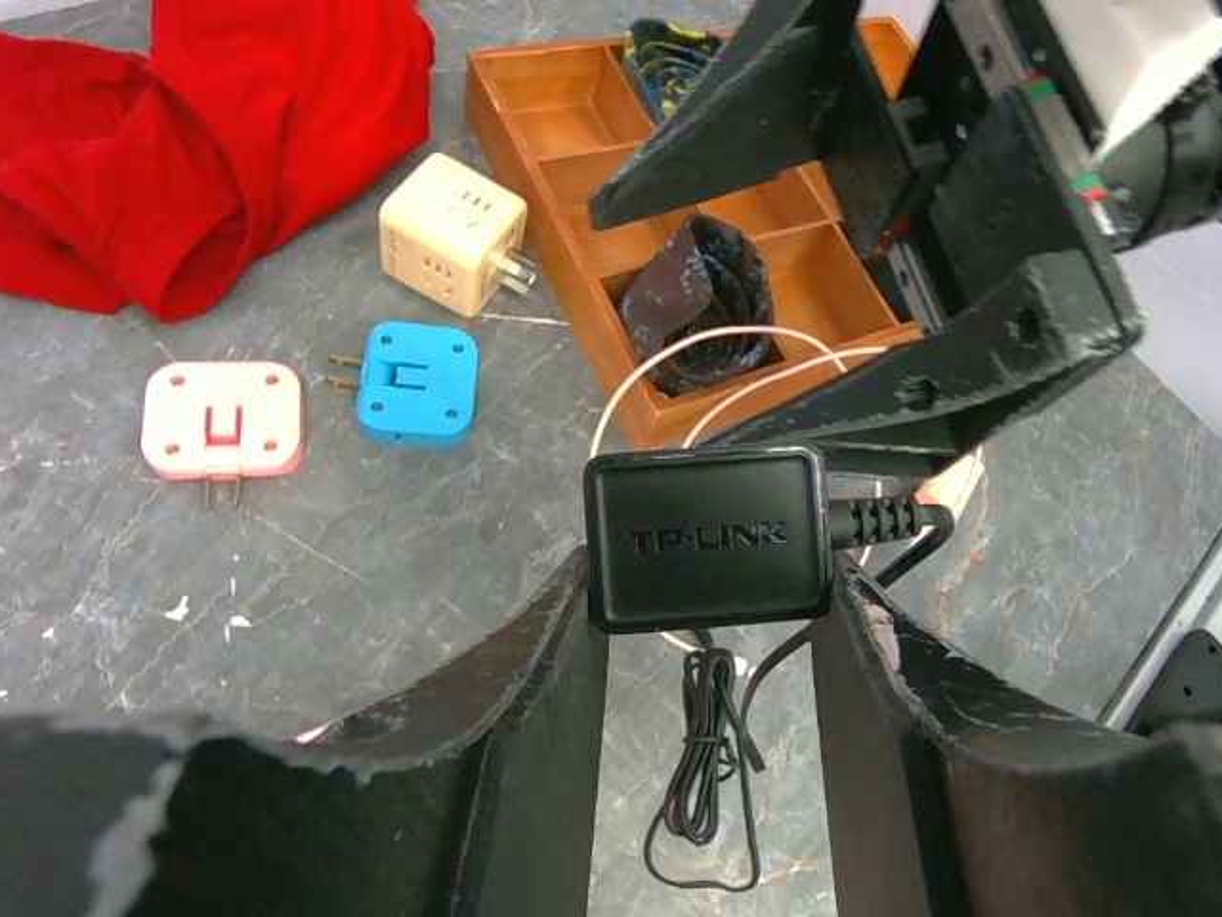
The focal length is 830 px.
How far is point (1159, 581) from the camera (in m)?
0.544
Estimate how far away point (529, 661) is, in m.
0.092
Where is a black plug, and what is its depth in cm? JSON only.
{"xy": [707, 537], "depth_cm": 11.4}
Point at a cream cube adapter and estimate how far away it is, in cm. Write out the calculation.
Position in the image: (453, 234)
Opposite edges: (386, 197), (534, 281)
Size in pixels = sqrt((534 - 386)**2 + (281 - 197)**2) = 170 px
Physical size ~ 8.8 cm
Depth = focal length * physical size / size in pixels = 830 * 8.8 / 170 = 43.0 cm
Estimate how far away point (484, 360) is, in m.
0.457
